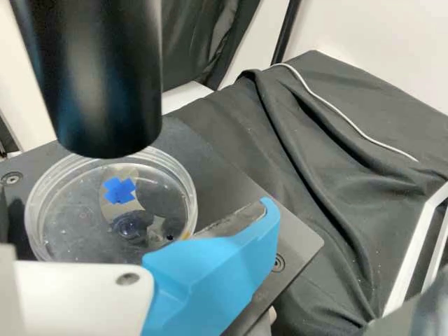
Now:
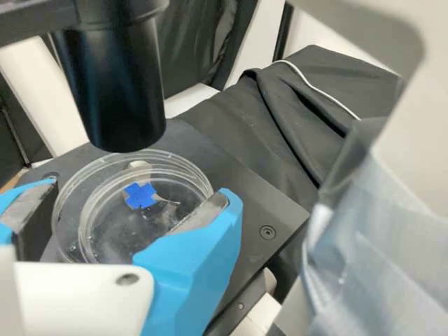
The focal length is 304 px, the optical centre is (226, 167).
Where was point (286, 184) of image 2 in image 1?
[284, 196]
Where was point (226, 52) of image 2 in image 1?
[223, 51]
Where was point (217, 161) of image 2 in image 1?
[216, 170]
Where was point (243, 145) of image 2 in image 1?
[239, 150]
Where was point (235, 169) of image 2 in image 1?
[238, 181]
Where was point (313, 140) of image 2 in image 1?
[313, 149]
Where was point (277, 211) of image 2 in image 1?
[287, 235]
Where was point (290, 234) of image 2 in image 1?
[302, 265]
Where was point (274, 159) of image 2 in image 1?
[271, 168]
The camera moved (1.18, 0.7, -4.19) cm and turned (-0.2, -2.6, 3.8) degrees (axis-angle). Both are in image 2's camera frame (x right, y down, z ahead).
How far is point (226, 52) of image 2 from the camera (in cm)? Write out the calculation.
Match in image 1: (223, 51)
Lens distortion: small
Without the rotation = (223, 51) rotated by (0.2, 2.6, -3.8) degrees = (229, 50)
Disparity in x = 229 - 226 = 3 px, too small to triangulate
Depth by eye ≈ 122.9 cm
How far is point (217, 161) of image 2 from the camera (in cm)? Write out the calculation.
Match in image 1: (216, 170)
Lens distortion: small
Without the rotation = (216, 170) rotated by (0.2, 2.6, -3.8) degrees = (230, 169)
Disparity in x = 230 - 217 = 13 px
Pixels from centre = 230 - 226 = 4 px
Depth = (focal length * move right - pixels from centre * move ahead) / disparity = (304 * 1.18 - 4 * (-4.19)) / 13 = (358.72 - (-16.76)) / 13 = 375.48 / 13 = 28.9 cm
